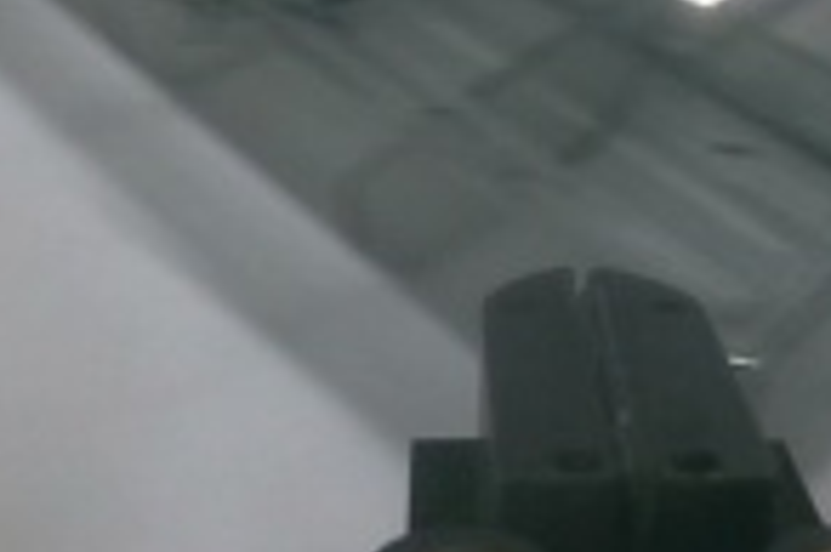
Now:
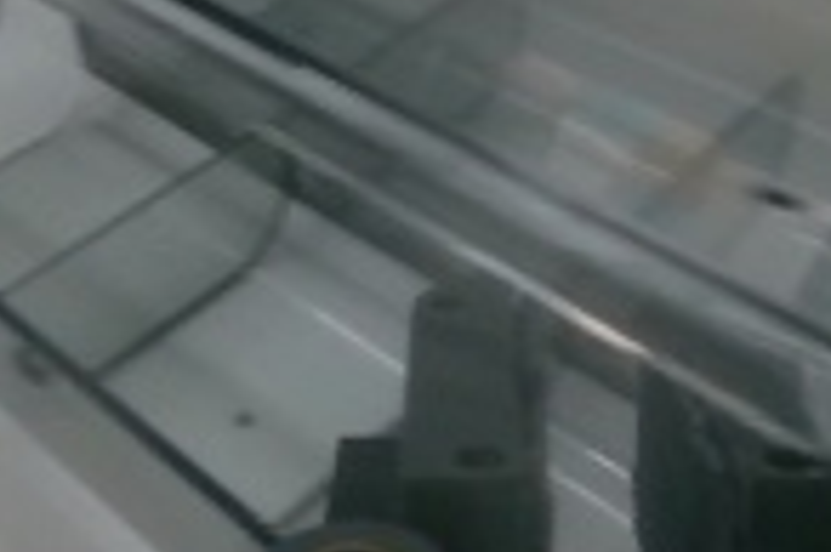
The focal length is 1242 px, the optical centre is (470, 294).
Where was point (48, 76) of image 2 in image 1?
out of view
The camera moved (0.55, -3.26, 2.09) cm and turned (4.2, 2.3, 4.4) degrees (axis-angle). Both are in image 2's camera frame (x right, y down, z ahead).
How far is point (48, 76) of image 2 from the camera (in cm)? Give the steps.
Same point in image 1: out of view, so can't triangulate
Depth ≈ 23.2 cm
